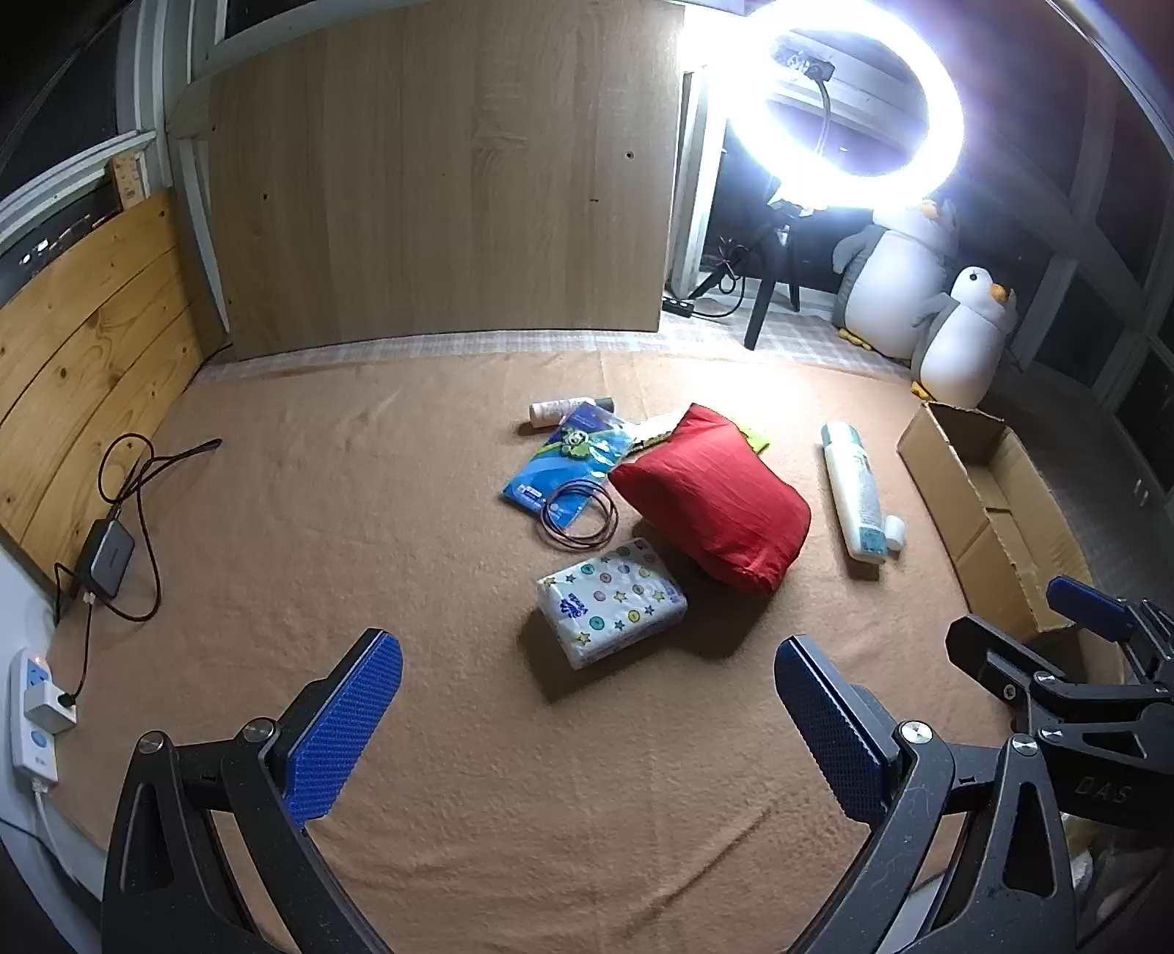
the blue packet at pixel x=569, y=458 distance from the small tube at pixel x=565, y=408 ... 5.3 cm
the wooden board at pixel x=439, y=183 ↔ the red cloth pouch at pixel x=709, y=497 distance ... 41.9 cm
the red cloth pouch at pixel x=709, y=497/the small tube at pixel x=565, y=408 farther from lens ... the small tube
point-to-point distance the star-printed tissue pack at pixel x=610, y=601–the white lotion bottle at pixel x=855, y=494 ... 22.6 cm
